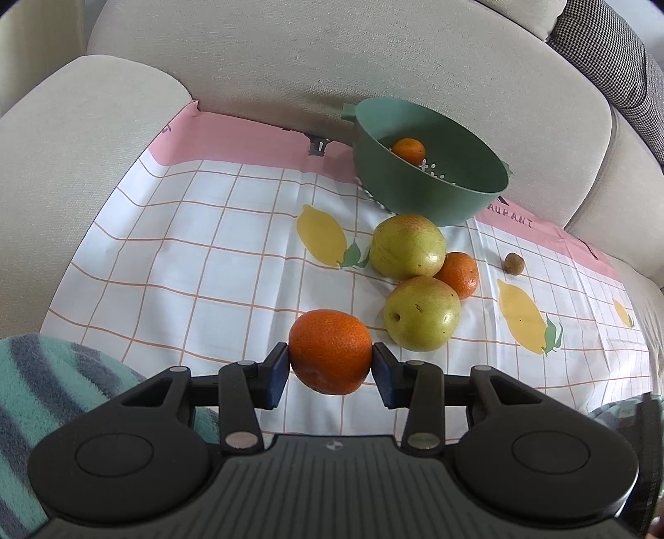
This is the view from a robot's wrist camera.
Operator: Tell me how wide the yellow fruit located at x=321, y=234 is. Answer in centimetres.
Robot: 5.3 centimetres
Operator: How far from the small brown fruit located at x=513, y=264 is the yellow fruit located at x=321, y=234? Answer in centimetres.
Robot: 23.4 centimetres
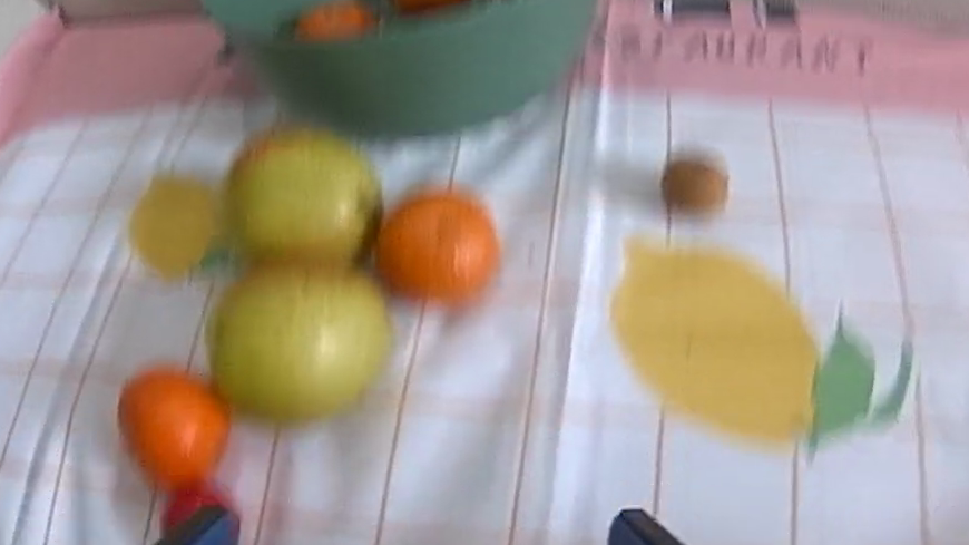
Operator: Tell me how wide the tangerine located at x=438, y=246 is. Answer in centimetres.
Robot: 4.8 centimetres
